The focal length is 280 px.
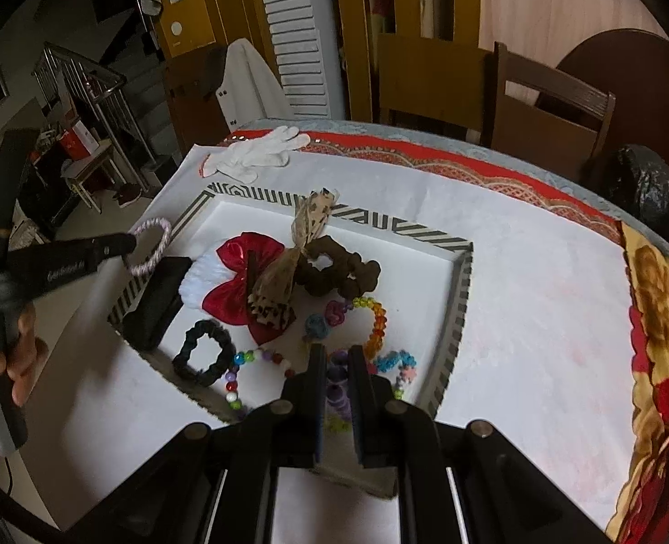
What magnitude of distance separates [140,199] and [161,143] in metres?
0.506

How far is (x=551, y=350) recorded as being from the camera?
202mm

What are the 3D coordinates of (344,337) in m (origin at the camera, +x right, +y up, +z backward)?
(0.008, -0.057, -0.235)

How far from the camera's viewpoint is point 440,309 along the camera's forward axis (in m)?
0.240

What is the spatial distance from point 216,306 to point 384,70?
832 millimetres

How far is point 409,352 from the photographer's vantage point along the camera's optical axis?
0.723 ft

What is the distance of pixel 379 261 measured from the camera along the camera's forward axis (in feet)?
0.903

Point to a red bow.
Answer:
(240,275)

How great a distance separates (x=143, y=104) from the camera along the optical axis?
180.0 cm

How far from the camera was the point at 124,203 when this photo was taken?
1791 millimetres

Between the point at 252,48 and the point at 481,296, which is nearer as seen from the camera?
the point at 481,296

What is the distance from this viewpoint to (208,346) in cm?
24.1

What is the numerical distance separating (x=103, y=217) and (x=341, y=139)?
8.188 ft

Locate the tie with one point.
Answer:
[151,246]

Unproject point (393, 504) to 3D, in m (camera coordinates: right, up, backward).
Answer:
(0.045, -0.176, -0.152)

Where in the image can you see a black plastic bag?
(652, 194)

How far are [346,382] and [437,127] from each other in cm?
92.0

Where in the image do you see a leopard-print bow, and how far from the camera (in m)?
(294, 253), 0.240 m

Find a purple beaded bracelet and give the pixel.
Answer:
[337,382]

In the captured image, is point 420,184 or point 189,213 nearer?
point 189,213

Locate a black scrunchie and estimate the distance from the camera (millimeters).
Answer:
(204, 352), 238 millimeters

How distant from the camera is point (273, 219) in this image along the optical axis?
0.325 meters

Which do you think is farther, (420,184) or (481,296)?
(420,184)
